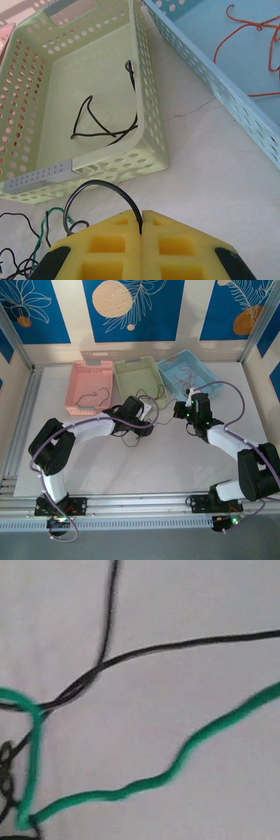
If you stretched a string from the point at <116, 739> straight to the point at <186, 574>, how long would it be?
6.3 cm

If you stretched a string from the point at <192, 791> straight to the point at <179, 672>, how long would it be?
3.9 cm

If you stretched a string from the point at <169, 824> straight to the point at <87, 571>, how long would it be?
8.6 cm

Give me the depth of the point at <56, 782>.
15.5 cm

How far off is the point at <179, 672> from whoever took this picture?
17.5 cm

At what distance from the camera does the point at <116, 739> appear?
16.3 cm

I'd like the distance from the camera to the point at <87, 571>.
17.3 cm

